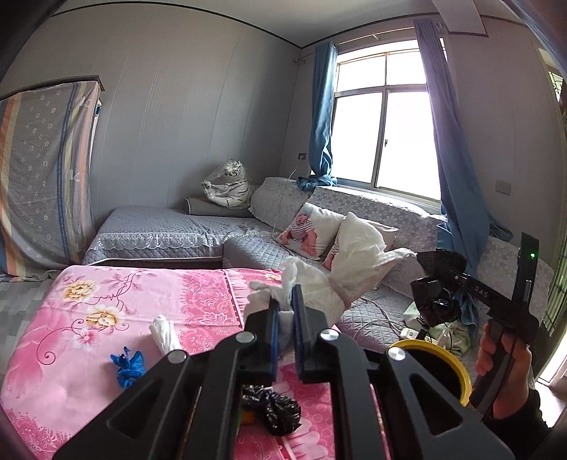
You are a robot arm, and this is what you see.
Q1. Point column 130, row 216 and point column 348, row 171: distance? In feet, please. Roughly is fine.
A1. ~7 feet.

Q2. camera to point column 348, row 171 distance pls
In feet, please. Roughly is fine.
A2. ~7 feet.

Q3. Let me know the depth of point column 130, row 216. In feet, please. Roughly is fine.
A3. ~5 feet.

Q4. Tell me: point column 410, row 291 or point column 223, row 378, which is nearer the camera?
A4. Point column 223, row 378.

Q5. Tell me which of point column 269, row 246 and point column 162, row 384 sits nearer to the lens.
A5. Point column 162, row 384.

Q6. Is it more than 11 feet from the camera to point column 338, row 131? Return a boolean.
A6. False

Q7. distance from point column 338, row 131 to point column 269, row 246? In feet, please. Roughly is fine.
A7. ~5 feet.

